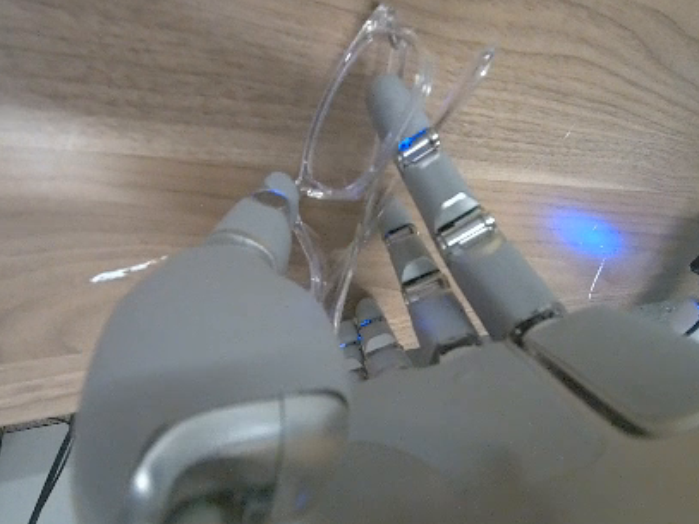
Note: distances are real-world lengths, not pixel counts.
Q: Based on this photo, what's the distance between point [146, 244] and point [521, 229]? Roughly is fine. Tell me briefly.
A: Best guess: 0.22m.
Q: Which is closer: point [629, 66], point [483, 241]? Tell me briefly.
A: Point [483, 241].
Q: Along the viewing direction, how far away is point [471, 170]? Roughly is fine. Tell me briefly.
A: Looks like 0.21m.
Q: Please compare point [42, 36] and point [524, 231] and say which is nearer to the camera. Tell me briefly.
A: Point [42, 36], it seems.
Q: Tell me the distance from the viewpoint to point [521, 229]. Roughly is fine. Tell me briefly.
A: Around 0.26m.
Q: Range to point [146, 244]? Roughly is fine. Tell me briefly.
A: Around 0.14m.
